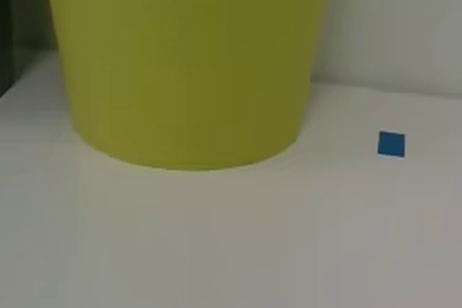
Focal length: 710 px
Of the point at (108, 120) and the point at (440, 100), the point at (108, 120) is higher.
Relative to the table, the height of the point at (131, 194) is 0 inches.
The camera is 8 inches above the table.
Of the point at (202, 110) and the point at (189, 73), the point at (189, 73) is higher.
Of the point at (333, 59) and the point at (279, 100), the point at (279, 100) is higher.
